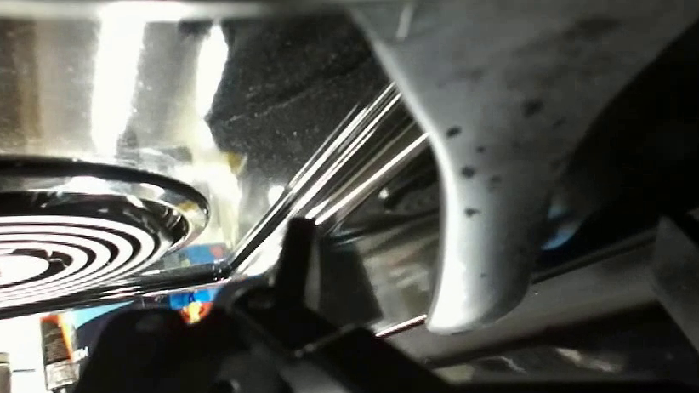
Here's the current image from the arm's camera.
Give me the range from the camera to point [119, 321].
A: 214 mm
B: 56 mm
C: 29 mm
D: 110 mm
D: 110 mm
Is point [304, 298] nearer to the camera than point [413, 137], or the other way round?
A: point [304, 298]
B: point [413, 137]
A: point [304, 298]
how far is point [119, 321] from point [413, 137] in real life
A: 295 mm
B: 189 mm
B: 189 mm
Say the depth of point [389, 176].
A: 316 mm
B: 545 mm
A: 316 mm
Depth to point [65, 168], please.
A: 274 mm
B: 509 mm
A: 274 mm
